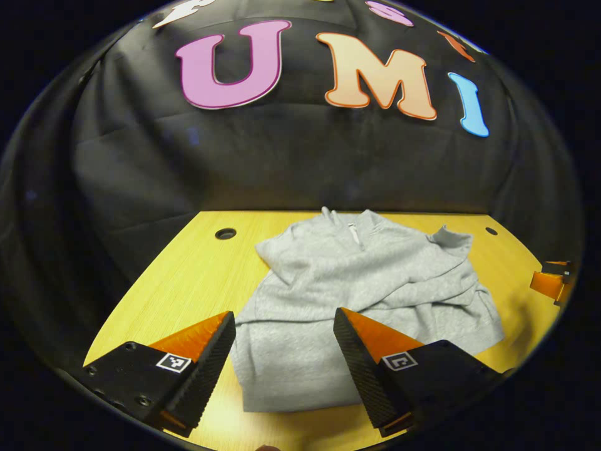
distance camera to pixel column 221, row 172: 490 millimetres
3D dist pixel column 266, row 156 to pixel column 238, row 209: 197 millimetres
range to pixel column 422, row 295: 233 millimetres
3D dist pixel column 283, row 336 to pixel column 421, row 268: 248 millimetres
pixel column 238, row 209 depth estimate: 565 millimetres
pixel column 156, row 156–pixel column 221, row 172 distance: 212 millimetres
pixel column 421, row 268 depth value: 288 millimetres
